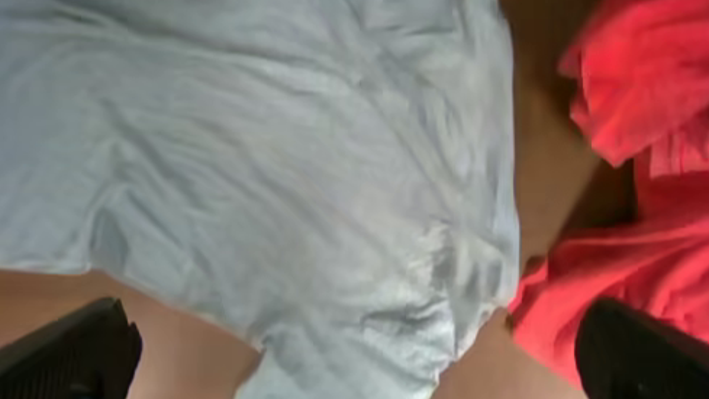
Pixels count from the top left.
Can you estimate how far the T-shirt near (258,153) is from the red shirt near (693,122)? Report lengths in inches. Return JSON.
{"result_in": 15.2}
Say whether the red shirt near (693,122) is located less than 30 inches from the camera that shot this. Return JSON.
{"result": true}
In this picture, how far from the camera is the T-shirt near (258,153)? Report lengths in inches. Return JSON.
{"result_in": 19.8}
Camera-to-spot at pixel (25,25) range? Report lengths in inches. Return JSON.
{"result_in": 22.5}
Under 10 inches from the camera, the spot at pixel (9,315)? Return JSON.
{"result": false}
